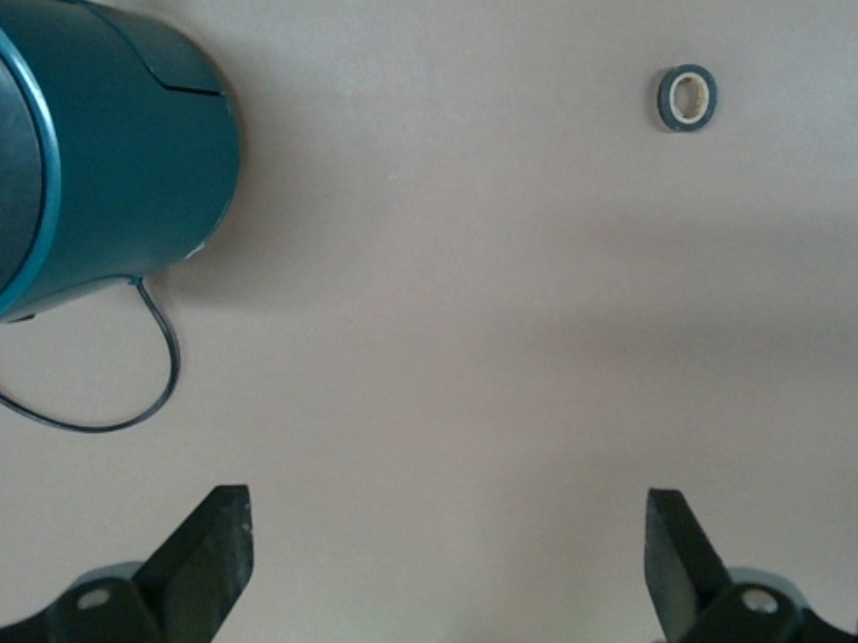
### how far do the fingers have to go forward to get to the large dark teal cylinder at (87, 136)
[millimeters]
Approximately 232 millimeters.

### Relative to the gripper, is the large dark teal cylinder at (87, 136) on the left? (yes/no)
Yes.

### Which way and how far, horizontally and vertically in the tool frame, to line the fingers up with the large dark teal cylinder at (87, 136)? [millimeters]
223 millimeters left; 124 millimeters up.

